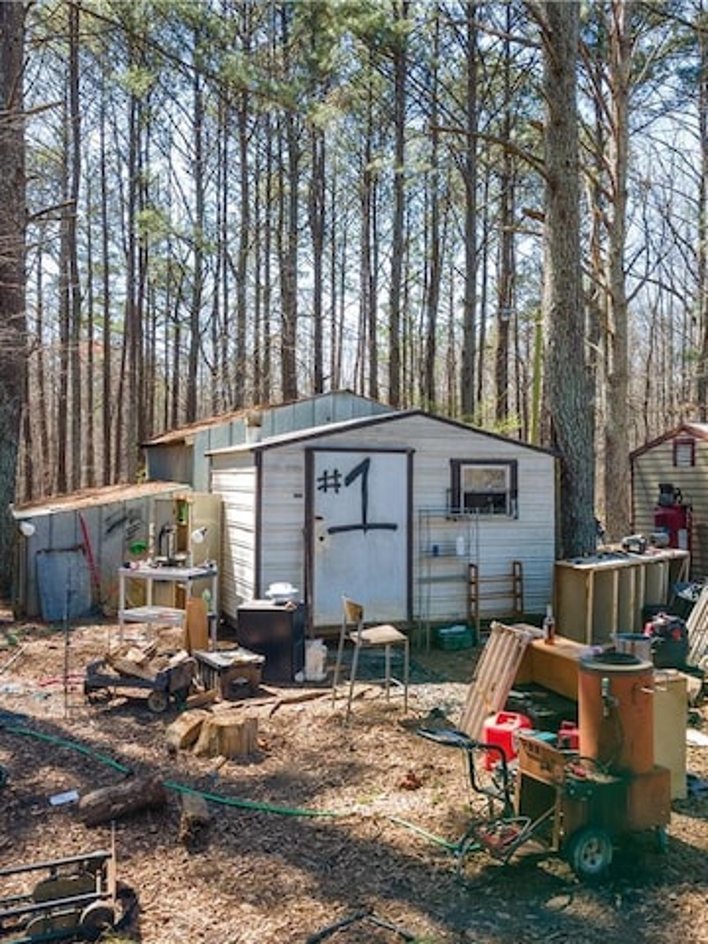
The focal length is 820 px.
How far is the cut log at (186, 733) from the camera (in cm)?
560.2
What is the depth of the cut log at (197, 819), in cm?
427.0
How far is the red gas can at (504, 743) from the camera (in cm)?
512.5
